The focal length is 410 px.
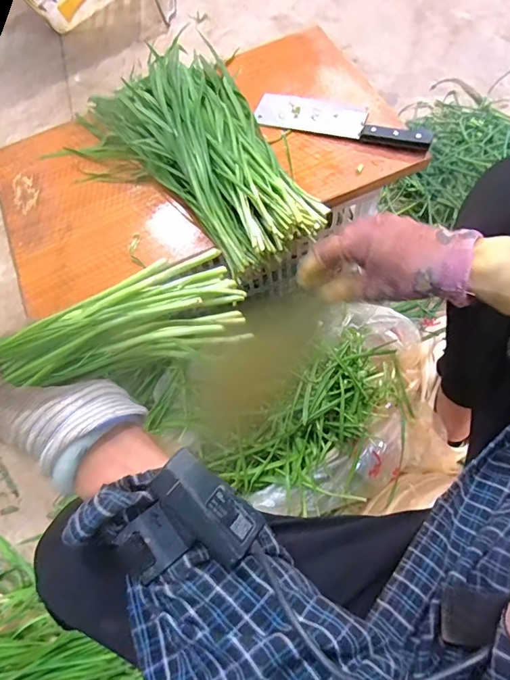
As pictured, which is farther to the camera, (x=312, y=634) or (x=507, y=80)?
(x=507, y=80)

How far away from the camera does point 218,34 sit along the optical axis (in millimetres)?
1283

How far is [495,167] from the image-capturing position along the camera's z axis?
424 millimetres

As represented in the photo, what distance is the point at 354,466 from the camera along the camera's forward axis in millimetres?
646

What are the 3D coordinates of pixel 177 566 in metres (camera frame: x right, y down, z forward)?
(-0.047, 0.137, 0.250)

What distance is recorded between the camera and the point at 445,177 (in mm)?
861

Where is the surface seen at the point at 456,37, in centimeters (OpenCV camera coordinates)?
(58.1, -87.0, 118.8)

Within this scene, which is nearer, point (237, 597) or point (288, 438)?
point (237, 597)

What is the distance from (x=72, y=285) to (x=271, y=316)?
1.225 feet

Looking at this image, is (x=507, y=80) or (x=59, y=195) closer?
(x=59, y=195)

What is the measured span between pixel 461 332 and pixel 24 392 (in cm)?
52.7

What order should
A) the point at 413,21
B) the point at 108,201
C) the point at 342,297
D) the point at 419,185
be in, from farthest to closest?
the point at 413,21, the point at 419,185, the point at 108,201, the point at 342,297

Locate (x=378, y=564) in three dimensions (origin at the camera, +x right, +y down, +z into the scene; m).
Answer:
(0.101, 0.184, 0.338)

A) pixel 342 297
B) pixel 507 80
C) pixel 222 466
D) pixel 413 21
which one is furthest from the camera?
pixel 413 21

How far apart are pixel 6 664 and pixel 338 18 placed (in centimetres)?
171.1

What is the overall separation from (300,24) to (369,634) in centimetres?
149.8

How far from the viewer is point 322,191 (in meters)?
0.591

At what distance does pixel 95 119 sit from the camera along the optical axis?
67.8cm

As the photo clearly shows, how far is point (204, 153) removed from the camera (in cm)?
54.3

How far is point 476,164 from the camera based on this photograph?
821 mm

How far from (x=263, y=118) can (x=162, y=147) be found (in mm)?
183

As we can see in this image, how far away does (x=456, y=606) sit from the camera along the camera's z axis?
27.7 cm

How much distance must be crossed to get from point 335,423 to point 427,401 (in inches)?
6.87
